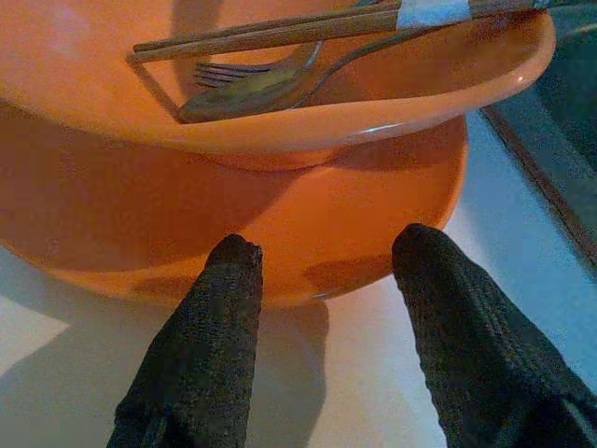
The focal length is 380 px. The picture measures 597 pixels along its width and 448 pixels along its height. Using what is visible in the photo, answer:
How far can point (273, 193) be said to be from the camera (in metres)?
0.15

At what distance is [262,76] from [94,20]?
6.4 cm

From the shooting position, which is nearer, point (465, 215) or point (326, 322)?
point (326, 322)

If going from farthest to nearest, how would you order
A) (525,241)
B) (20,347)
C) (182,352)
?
(525,241)
(20,347)
(182,352)

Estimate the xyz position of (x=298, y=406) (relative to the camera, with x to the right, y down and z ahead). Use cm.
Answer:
(-0.1, 5.0, 10.2)

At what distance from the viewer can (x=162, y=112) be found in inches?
5.66

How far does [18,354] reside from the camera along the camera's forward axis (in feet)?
0.36

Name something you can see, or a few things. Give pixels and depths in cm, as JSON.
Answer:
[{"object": "chopsticks", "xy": [281, 31], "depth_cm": 13.7}, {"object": "orange bowl", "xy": [289, 123], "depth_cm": 6.8}, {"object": "orange plate", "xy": [373, 215], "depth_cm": 13.7}]

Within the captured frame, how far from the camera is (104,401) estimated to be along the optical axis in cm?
10.2

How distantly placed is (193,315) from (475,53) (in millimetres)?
108

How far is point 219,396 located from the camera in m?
0.06

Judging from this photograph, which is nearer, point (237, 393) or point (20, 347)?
point (237, 393)

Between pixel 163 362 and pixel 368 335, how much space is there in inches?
2.66

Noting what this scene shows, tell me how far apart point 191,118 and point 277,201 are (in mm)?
47

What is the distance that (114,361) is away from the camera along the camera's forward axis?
0.11 metres

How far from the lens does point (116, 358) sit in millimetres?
107

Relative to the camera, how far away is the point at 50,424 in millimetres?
100

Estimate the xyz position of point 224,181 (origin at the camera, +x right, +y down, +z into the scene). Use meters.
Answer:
(-0.031, -0.017, 0.148)
